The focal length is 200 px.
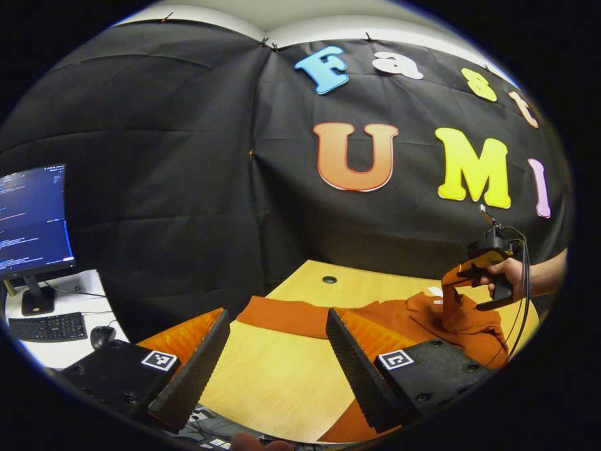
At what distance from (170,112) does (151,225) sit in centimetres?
45.3

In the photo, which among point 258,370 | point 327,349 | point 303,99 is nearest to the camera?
point 258,370

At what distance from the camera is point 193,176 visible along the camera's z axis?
593 mm

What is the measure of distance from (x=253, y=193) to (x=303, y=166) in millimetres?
241

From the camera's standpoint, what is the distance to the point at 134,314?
446mm

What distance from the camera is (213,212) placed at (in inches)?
26.53

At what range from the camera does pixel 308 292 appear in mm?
586

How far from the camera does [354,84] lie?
59.2cm

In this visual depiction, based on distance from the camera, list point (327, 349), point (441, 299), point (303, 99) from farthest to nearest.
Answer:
point (303, 99)
point (441, 299)
point (327, 349)

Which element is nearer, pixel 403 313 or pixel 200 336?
pixel 200 336

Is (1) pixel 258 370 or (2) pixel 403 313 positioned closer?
(1) pixel 258 370

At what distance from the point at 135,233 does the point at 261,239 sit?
1.666 ft

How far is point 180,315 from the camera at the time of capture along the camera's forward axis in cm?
59.9

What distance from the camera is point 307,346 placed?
1.111 feet

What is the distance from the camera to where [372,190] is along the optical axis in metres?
0.661

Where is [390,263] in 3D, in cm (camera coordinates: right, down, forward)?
(34.5, 16.0, 69.6)

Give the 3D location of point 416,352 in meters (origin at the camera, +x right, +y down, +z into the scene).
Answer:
(0.058, 0.067, 0.064)

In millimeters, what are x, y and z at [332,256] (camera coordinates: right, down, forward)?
(134, 143, 804)

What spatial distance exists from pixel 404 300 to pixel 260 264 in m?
0.581

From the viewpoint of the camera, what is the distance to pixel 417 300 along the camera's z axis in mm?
492

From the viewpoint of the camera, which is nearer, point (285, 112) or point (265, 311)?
point (265, 311)

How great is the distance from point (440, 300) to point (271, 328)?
0.524 metres

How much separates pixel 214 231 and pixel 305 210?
0.357m
